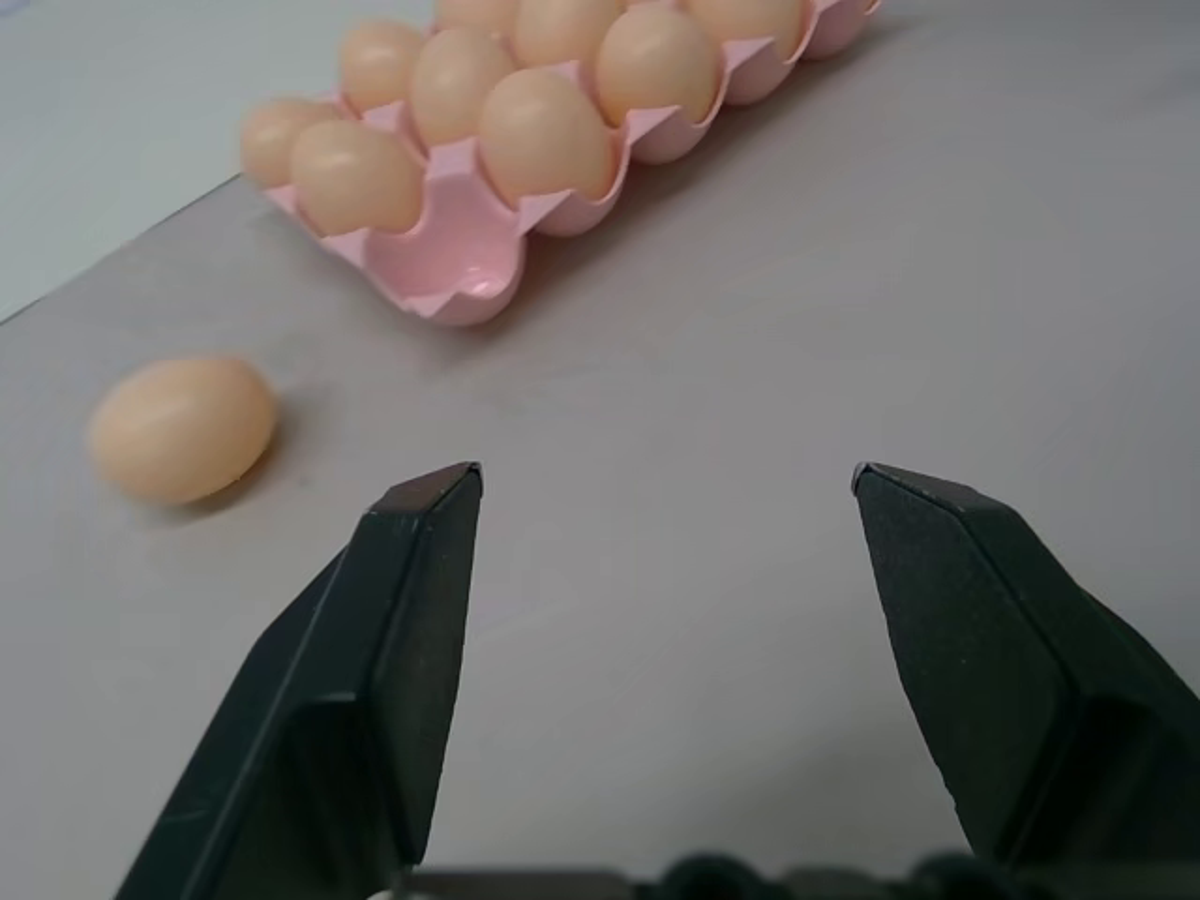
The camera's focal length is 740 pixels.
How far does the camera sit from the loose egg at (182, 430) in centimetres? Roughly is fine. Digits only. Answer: 19
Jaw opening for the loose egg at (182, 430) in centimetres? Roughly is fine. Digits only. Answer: 5
